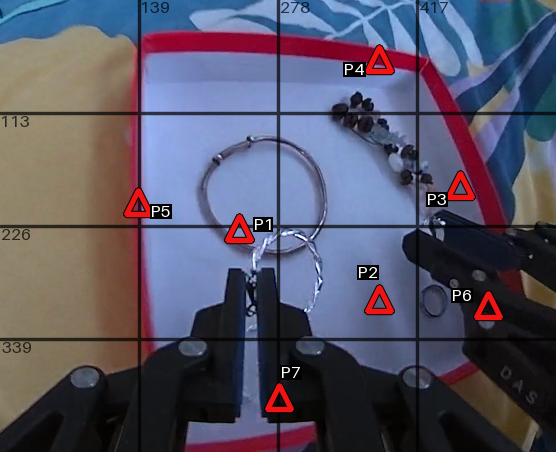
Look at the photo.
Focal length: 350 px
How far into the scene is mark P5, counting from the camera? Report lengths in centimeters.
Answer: about 13.6 cm
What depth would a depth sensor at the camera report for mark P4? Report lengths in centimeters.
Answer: about 21.6 cm
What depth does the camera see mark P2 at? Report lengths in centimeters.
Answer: about 18.7 cm
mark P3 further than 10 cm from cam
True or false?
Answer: true
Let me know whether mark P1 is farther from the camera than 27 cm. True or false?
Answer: false
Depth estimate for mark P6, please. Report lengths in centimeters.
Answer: about 12.3 cm
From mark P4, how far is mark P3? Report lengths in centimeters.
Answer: about 10.4 cm
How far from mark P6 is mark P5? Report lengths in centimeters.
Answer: about 15.2 cm
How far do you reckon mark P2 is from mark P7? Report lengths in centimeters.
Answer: about 12.7 cm
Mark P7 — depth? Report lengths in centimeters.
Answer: about 7.2 cm
